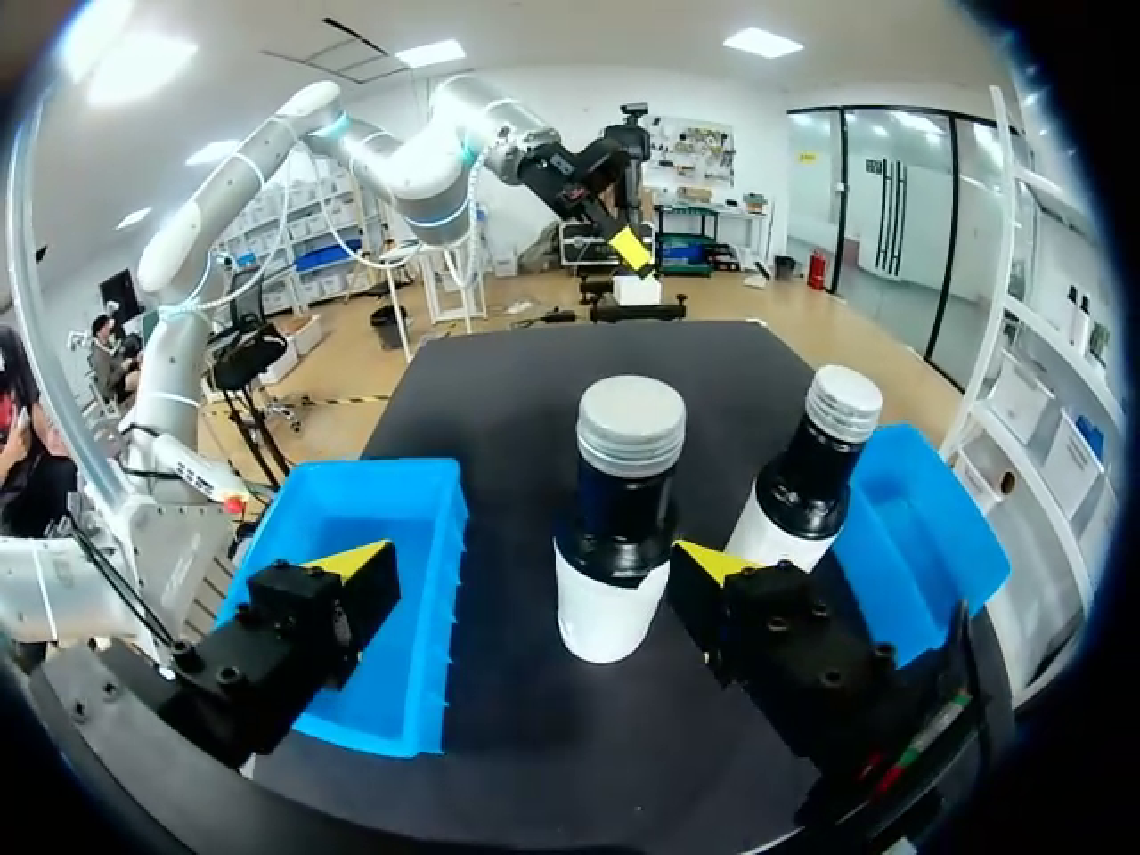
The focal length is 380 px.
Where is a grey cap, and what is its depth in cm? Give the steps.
Location: (631, 417)
Opposite edges: (578, 426), (684, 426)
Apparent span = 684 − 578 = 106 px
Physical span ≈ 3.7 cm
Depth = focal length × physical span / apparent span = 380 × 3.7 / 106 = 13.3 cm
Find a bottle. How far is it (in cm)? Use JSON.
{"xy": [618, 533], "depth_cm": 14.7}
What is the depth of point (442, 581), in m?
0.226
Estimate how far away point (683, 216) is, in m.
3.510
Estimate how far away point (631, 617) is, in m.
0.178
